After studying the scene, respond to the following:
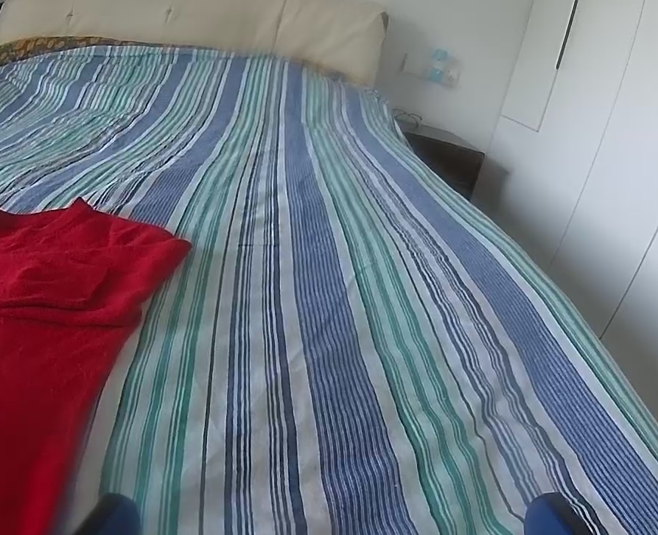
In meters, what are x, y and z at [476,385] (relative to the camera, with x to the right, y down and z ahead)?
(0.126, 0.097, 0.364)

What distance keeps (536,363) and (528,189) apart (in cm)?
153.3

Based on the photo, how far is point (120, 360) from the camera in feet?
1.014

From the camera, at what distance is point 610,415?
0.324m

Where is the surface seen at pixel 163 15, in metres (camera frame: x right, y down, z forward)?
(-0.605, -0.991, 1.463)

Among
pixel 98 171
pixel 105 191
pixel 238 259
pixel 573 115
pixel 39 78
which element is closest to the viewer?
pixel 238 259

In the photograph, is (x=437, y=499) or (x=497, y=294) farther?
(x=497, y=294)

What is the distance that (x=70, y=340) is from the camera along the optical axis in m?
0.311

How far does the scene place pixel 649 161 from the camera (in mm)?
1073

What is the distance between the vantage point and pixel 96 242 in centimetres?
44.7

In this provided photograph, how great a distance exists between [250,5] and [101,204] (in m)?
1.350

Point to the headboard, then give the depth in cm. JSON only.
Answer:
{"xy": [184, 18], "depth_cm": 148.3}

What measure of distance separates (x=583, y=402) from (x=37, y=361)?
45.0cm

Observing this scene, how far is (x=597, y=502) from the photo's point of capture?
250 mm

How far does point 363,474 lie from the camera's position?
264 mm

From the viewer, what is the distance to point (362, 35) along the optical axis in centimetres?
162.7

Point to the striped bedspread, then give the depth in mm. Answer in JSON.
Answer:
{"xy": [324, 375], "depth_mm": 343}

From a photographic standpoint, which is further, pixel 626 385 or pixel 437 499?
pixel 626 385

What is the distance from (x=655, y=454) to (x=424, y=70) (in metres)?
1.939
